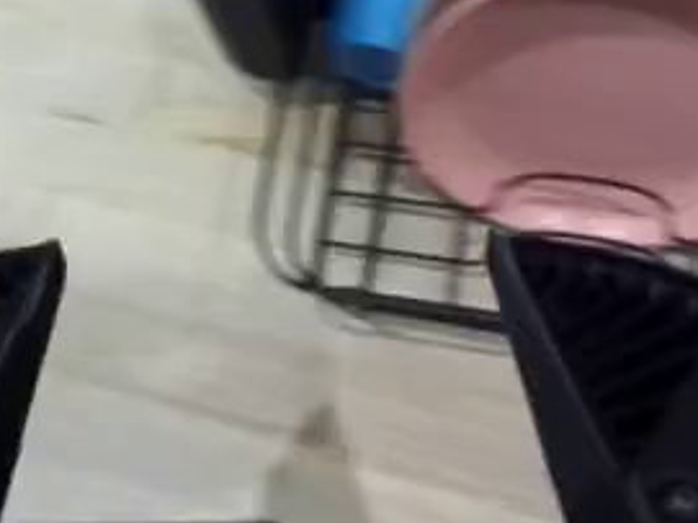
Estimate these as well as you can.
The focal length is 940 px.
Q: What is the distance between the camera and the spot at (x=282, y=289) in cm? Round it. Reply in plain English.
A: Estimated at 47 centimetres.
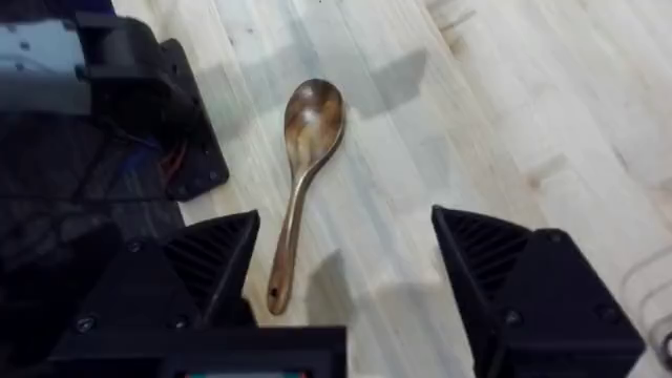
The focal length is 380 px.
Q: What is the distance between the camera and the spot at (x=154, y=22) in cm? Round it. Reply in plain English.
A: Estimated at 51 centimetres.
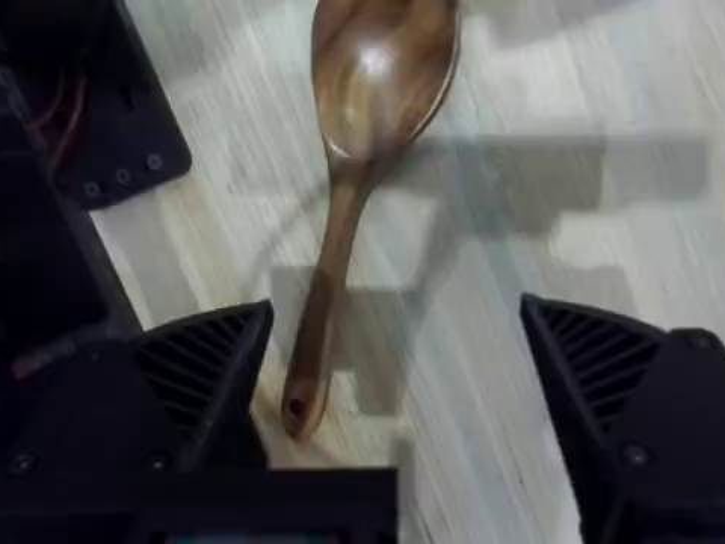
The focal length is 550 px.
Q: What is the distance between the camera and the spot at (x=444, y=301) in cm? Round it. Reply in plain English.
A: Estimated at 29 centimetres.
